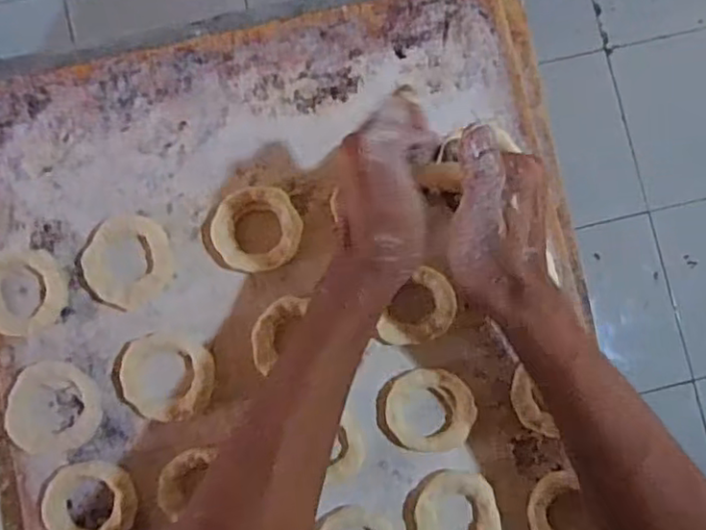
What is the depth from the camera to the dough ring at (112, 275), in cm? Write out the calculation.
Edge pixels: (125, 215), (125, 311)
True size across the line of sight ≈ 6.8 cm
Size in pixels = 311 − 215 = 96 px
Focal length ≈ 630 px
Depth = focal length × true size / size in pixels = 630 × 6.8 / 96 = 44.6 cm
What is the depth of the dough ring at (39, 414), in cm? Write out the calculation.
Edge pixels: (5, 409), (102, 409)
True size across the line of sight ≈ 6.8 cm
Size in pixels = 102 − 5 = 97 px
Depth = focal length × true size / size in pixels = 630 × 6.8 / 97 = 44.2 cm
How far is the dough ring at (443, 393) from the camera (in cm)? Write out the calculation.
Edge pixels: (377, 410), (476, 410)
True size across the line of sight ≈ 7.0 cm
Size in pixels = 476 − 377 = 99 px
Depth = focal length × true size / size in pixels = 630 × 7.0 / 99 = 44.5 cm
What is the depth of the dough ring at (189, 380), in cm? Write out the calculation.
Edge pixels: (117, 378), (214, 378)
True size across the line of sight ≈ 6.8 cm
Size in pixels = 214 − 117 = 97 px
Depth = focal length × true size / size in pixels = 630 × 6.8 / 97 = 44.2 cm
